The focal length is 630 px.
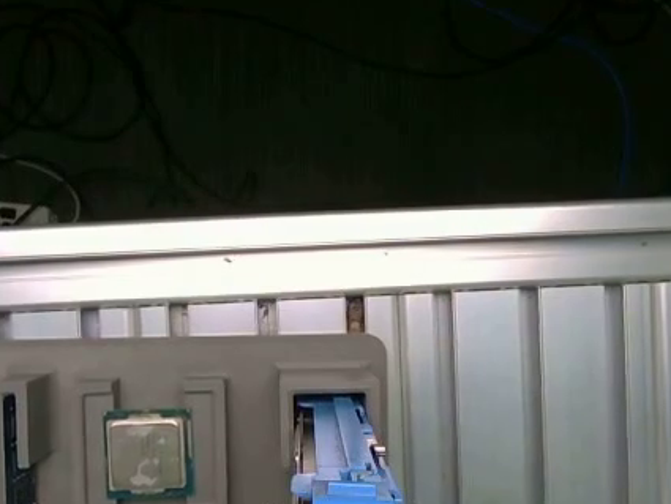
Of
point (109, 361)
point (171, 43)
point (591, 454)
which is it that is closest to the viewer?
point (109, 361)

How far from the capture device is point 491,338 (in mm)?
288

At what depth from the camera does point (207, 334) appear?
0.28 meters

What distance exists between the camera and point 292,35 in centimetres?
112.7

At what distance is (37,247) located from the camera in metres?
0.28

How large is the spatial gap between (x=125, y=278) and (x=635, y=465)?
25.1cm

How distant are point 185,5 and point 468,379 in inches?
40.16

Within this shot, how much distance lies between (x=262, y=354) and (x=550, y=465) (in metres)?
0.14

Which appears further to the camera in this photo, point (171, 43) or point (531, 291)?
point (171, 43)

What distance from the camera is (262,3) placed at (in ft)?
3.69

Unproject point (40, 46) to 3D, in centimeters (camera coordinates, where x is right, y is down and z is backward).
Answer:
(-52.3, -36.3, -110.4)

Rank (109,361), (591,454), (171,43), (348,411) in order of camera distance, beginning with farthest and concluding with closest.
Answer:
(171,43)
(591,454)
(109,361)
(348,411)

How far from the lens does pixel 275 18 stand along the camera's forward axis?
1.13 m

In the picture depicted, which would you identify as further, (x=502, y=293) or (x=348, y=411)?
(x=502, y=293)

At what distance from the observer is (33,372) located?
10.35 inches

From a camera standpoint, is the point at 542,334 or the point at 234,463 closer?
the point at 234,463

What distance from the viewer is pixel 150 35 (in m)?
1.11

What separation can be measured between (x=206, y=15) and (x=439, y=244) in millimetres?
968

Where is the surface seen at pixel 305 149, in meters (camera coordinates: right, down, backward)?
(-0.054, -0.180, -1.119)

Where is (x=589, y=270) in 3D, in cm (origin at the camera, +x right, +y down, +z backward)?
(11.7, 0.9, -29.2)

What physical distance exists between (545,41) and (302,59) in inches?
17.28

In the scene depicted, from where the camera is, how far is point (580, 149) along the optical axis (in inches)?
45.51

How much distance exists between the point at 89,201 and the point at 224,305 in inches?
35.71
